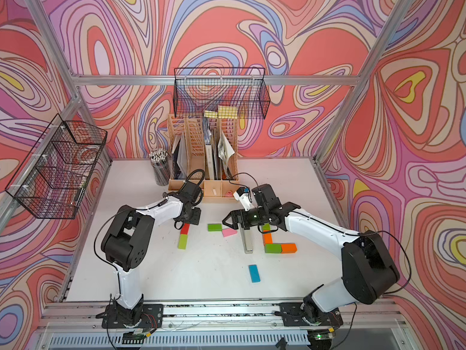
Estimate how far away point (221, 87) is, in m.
0.970
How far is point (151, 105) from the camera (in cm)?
102.6
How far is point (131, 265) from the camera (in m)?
0.495
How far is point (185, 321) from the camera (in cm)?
74.2
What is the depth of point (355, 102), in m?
0.971
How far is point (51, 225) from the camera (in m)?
0.817
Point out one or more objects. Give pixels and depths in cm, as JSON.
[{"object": "green block", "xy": [215, 226], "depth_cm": 94.8}, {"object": "dark green block near organizer", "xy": [269, 248], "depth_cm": 90.2}, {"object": "clear cup of pencils", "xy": [160, 159], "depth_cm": 97.4}, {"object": "metal base rail", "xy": [240, 320], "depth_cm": 74.4}, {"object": "pink wooden block", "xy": [226, 232], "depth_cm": 94.0}, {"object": "yellow sticky note block", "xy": [232, 114], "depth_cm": 85.3}]
